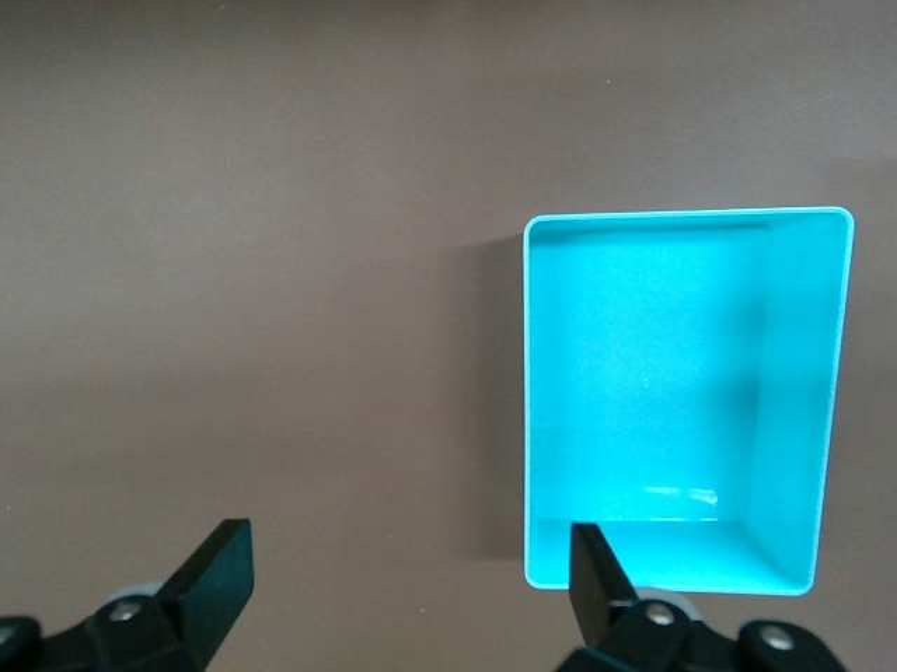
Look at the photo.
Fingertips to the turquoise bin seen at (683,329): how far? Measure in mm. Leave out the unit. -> 425
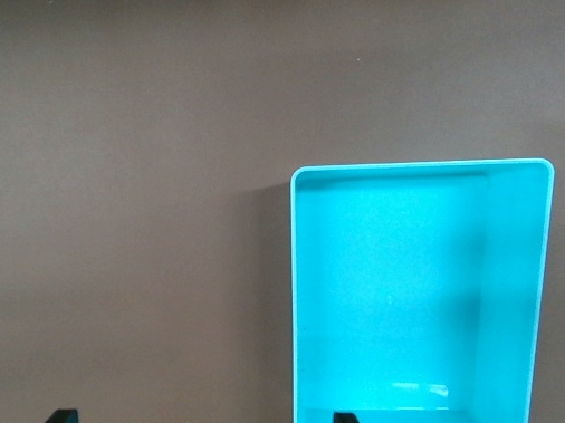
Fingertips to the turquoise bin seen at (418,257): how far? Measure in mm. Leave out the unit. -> 422
